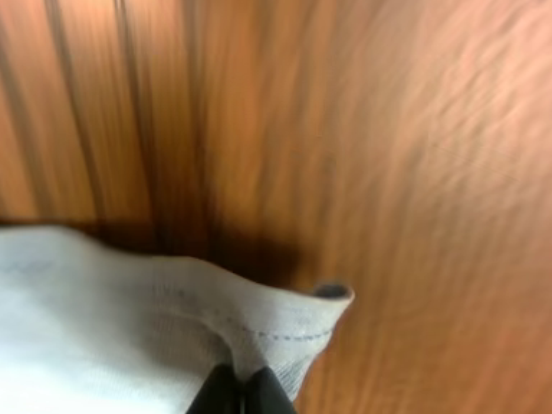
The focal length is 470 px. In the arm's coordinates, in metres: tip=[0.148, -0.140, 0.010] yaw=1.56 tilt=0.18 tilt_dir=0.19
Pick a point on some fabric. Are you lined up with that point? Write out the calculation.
Fabric: pixel (3, 352)
Spot straight below the gripper: (236, 313)
Error right in the picture ≈ -0.060 m
Error up in the picture ≈ -0.014 m
Picture right, in the arm's axes = (cos(yaw), sin(yaw)) = (cos(1.56), sin(1.56)) = (0.011, 1.000)
Picture up, in the arm's axes = (-sin(yaw), cos(yaw)) = (-1.000, 0.011)
Move = error right · picture right + error up · picture up = -0.060 · (0.011, 1.000) + (-0.014) · (-1.000, 0.011) = (0.013, -0.060) m
Goal = tip + move = (0.148, -0.140) + (0.013, -0.060) = (0.161, -0.200) m
Distance to move = √(0.013² + (-0.060)²) = 0.061 m
Lined up (within 0.02 m)? 0.061 ≥ 0.02, so no
